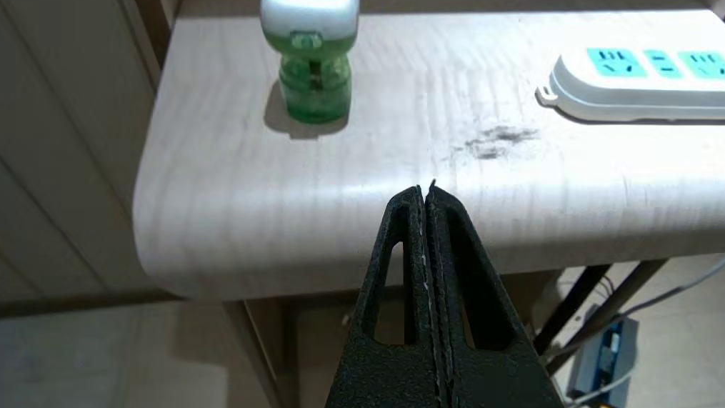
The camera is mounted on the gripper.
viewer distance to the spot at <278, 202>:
10.4 inches
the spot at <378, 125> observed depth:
11.8 inches
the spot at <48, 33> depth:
22.7 inches
